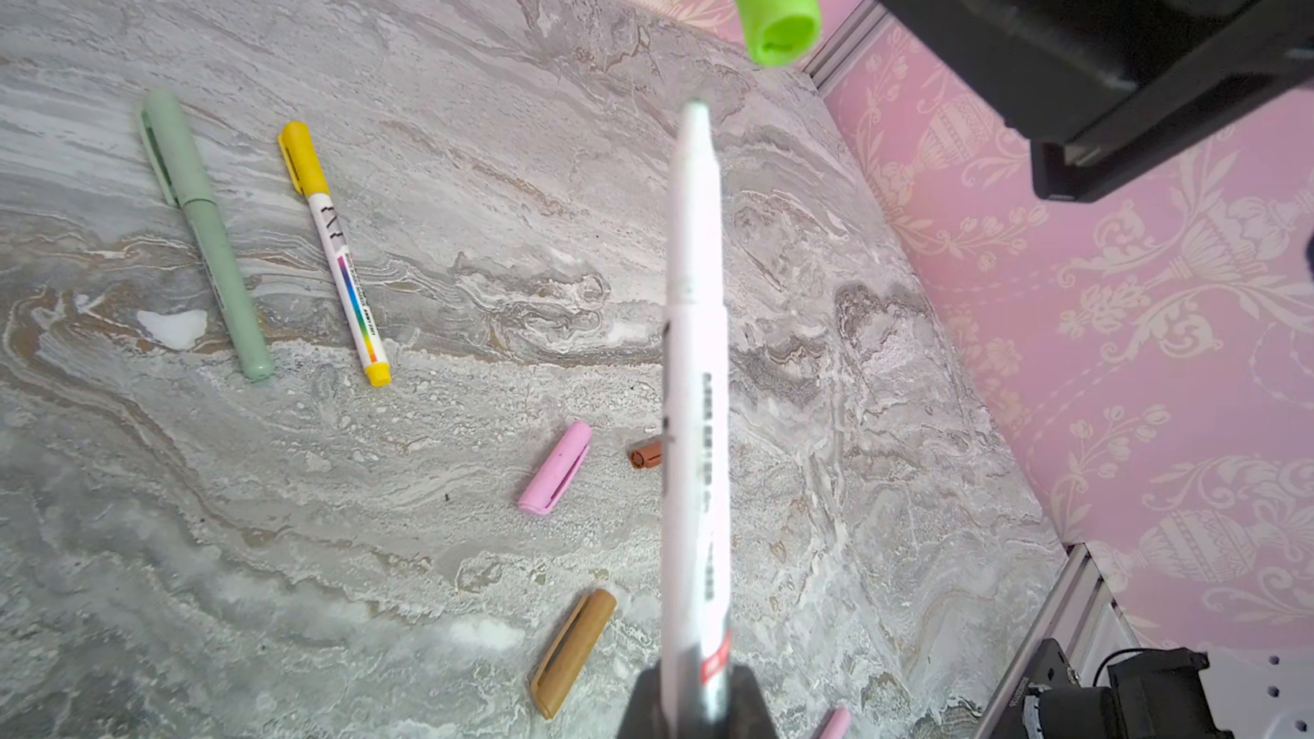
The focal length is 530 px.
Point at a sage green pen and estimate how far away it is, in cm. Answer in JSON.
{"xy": [207, 237], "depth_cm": 23.3}
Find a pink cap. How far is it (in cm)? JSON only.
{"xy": [557, 467], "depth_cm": 28.8}
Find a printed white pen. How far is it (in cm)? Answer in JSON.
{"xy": [689, 384], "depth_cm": 8.0}
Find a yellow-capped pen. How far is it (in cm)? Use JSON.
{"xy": [338, 256], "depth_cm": 26.5}
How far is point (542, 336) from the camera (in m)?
0.33
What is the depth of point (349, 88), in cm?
31.8
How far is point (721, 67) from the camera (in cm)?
62.3
